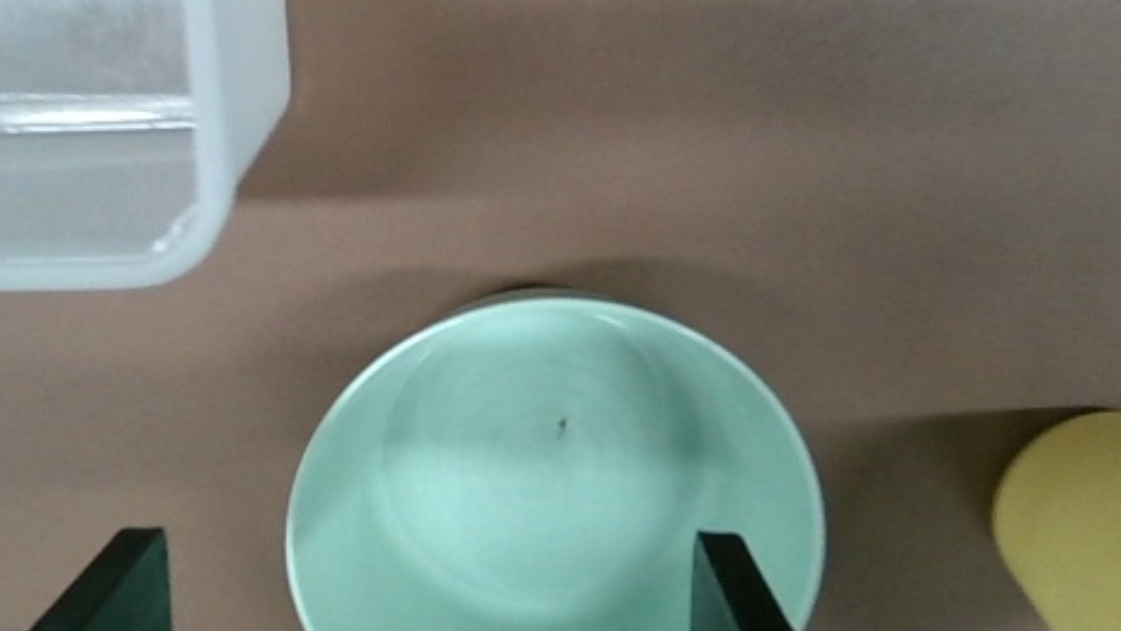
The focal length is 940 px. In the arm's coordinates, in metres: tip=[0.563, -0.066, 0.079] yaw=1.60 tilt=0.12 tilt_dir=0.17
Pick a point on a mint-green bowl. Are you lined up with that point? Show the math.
Mint-green bowl: at (505, 493)
Where the gripper would land: (443, 412)
Error right in the image ≈ 0.016 m
Error up in the image ≈ -0.023 m
Image right, in the arm's axes = (cos(yaw), sin(yaw)) = (cos(1.60), sin(1.60)) = (-0.029, 1.000)
Image up, in the arm's axes = (-sin(yaw), cos(yaw)) = (-1.000, -0.029)
Move = error right · image right + error up · image up = 0.016 · (-0.029, 1.000) + (-0.023) · (-1.000, -0.029) = (0.023, 0.017) m
Target = tip + move = (0.563, -0.066) + (0.023, 0.017) = (0.586, -0.049) m
Distance to move = √(0.023² + 0.017²) = 0.029 m
Lined up (within 0.02 m)? 0.029 ≥ 0.02, so no
